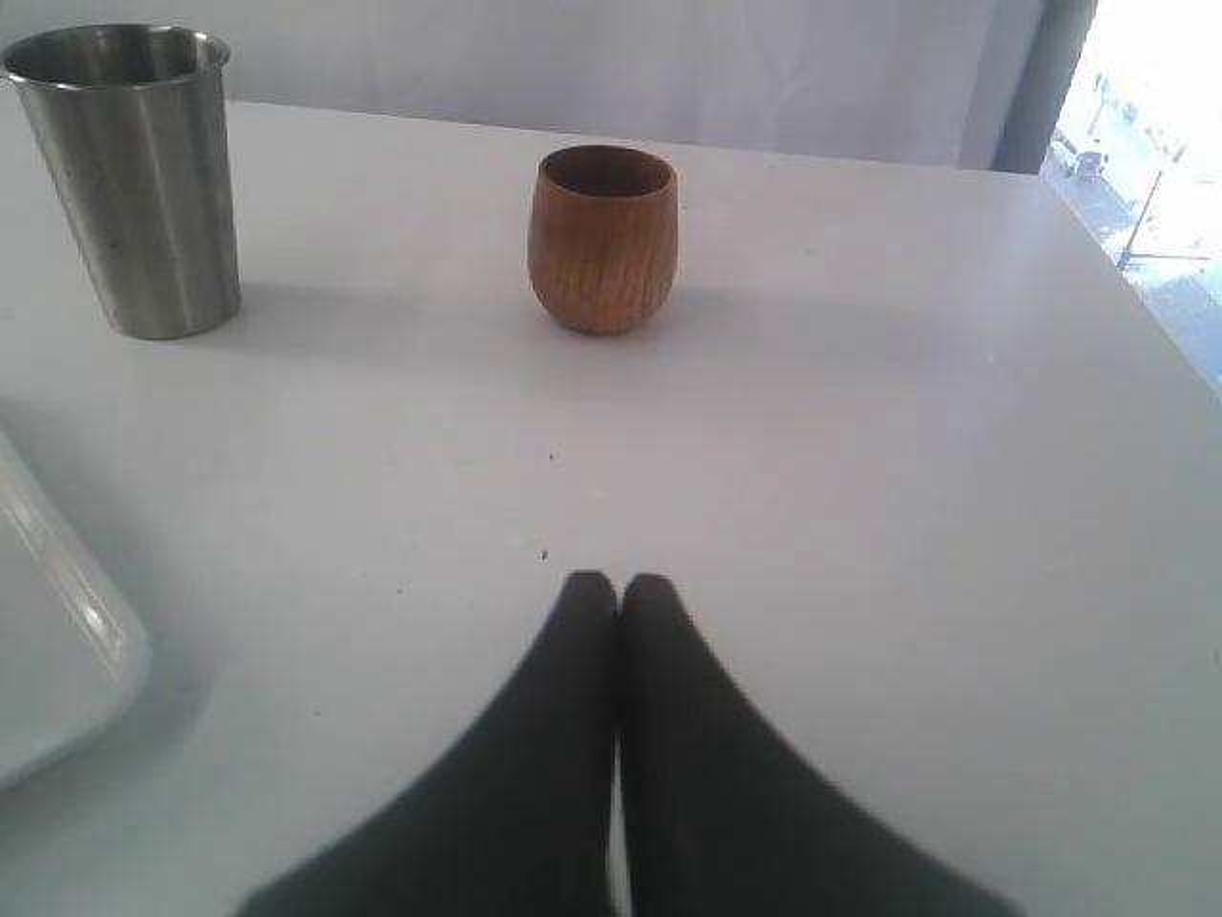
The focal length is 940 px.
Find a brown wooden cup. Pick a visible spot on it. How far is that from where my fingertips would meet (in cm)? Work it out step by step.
Where the fingertips would meet: at (620, 683), depth ~ 12.0 cm
Brown wooden cup: at (602, 235), depth ~ 43.5 cm
Ahead = object depth - fingertip depth = 43.5 - 12.0 = 31.5 cm
Right of the fingertips ~ -0.4 cm
Down from the fingertips ~ -11.8 cm
Distance = sqrt(ahead**2 + right**2 + down**2) = sqrt(31.5**2 + (-0.4)**2 + (-11.8)**2) = 33.6 cm
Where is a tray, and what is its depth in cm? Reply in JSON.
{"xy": [48, 640], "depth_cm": 30.8}
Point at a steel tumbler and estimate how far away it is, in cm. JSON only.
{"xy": [130, 176], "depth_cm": 40.1}
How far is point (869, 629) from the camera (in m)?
0.337
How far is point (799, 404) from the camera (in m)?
0.448
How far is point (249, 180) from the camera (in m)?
0.614
